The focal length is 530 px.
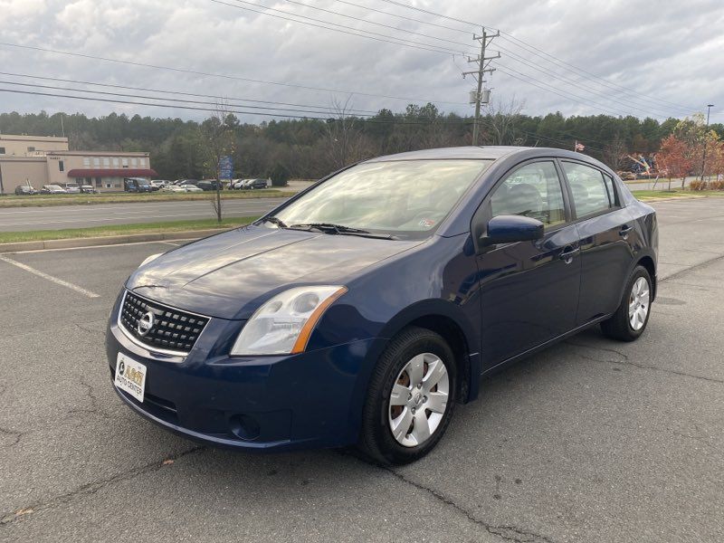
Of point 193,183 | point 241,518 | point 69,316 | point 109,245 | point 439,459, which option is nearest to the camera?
point 241,518

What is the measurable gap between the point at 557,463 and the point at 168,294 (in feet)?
6.89

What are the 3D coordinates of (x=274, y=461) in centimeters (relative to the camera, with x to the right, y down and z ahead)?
(-44, 96, 271)

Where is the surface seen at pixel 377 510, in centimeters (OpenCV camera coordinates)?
(7, 104, 232)

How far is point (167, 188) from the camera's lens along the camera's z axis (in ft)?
214

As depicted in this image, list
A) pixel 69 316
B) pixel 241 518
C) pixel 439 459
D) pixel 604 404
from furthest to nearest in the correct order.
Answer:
pixel 69 316 → pixel 604 404 → pixel 439 459 → pixel 241 518

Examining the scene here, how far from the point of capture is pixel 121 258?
931 cm

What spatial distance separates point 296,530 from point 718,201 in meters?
37.2

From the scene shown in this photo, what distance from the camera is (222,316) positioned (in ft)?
7.54

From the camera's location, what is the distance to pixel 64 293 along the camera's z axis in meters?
6.43

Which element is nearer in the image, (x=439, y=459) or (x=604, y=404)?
(x=439, y=459)

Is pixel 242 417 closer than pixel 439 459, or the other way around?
pixel 242 417

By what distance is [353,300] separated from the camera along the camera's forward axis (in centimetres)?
236

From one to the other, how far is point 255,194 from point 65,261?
3341cm

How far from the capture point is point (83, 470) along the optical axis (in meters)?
2.62

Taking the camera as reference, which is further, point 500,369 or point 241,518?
point 500,369

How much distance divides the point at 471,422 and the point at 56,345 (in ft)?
11.4

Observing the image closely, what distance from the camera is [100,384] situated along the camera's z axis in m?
3.67

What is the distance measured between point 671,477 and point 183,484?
2342mm

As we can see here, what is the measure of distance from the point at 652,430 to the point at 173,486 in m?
2.62

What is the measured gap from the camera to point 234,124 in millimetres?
18828

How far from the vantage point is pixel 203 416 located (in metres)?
2.28

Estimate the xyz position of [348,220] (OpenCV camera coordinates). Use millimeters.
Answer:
(-82, -321, 3352)
